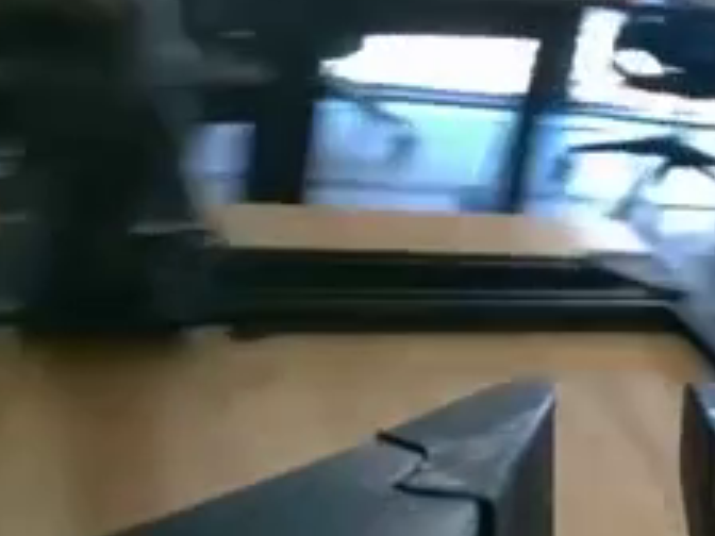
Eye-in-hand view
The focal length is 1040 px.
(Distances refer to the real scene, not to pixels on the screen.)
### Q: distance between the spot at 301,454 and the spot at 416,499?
About 17.8 inches

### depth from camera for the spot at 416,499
About 3.0 inches

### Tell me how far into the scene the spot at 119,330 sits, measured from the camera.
About 23.6 inches

